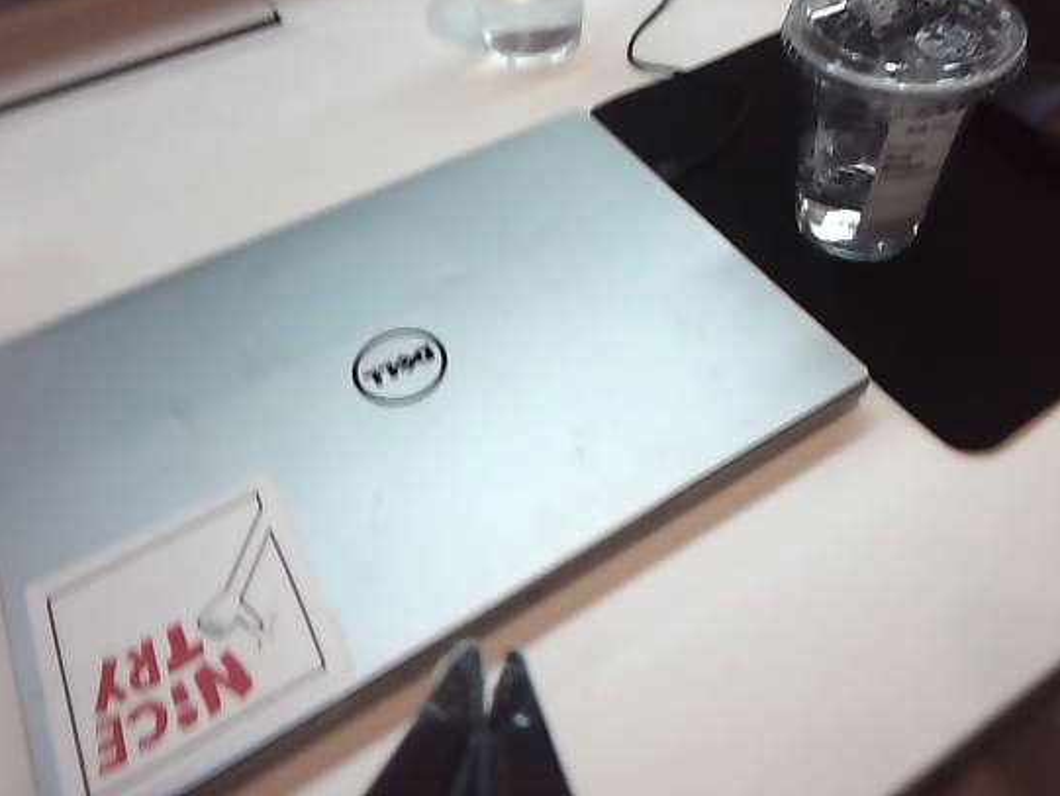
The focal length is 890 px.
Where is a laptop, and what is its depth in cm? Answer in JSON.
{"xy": [404, 424], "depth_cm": 35.7}
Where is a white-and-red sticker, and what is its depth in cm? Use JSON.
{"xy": [177, 651], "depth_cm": 30.0}
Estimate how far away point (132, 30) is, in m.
0.61
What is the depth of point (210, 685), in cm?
29.2
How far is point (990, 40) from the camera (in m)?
0.36
